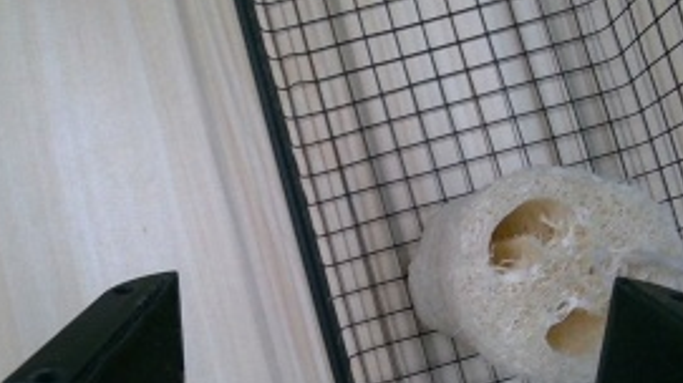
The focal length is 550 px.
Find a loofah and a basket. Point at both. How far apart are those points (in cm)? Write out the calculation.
Loofah: at (528, 245), depth ~ 15.5 cm
Basket: at (454, 71), depth ~ 23.7 cm
Gap across the image ~ 7.8 cm
Depth gap = 23.7 - 15.5 = 8.2 cm
Total distance = sqrt(gap across the image**2 + depth gap**2) = sqrt(7.8**2 + 8.2**2) = 11.3 cm
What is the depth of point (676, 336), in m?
0.077
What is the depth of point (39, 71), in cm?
24.2
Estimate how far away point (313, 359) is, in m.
0.231
